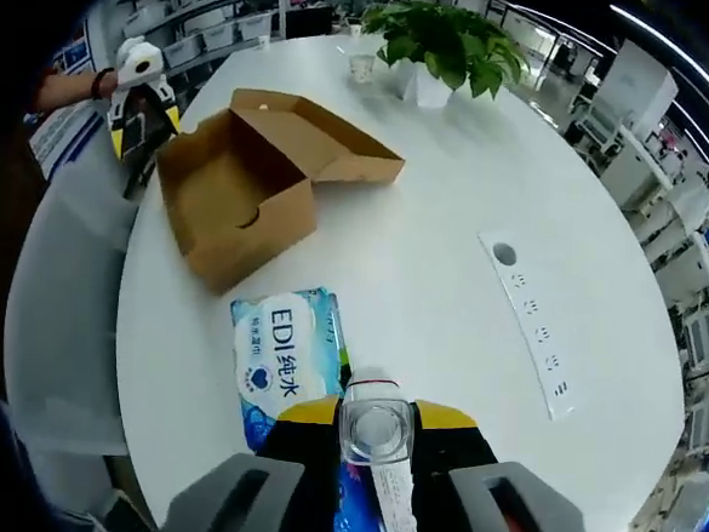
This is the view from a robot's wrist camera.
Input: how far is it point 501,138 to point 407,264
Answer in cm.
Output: I get 46.4 cm.
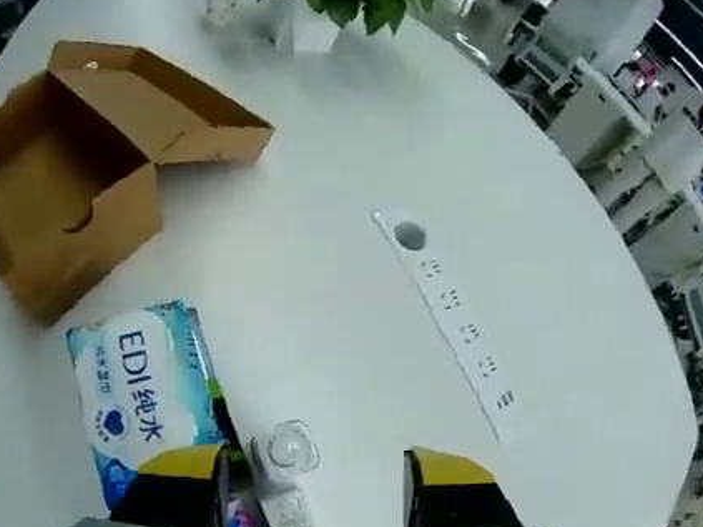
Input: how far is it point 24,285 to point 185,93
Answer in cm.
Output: I get 31.9 cm.
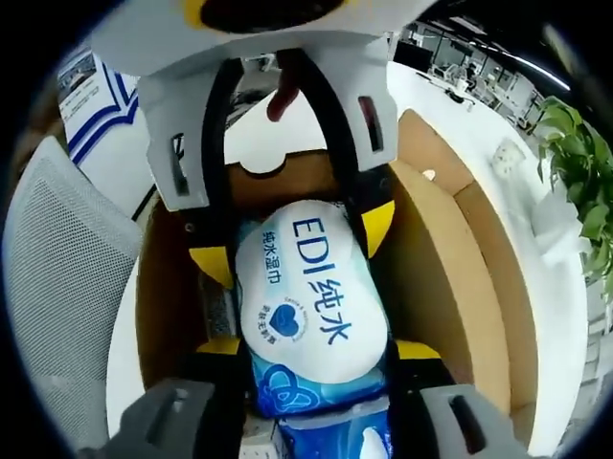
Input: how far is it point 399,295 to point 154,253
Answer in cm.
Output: I get 15.7 cm.
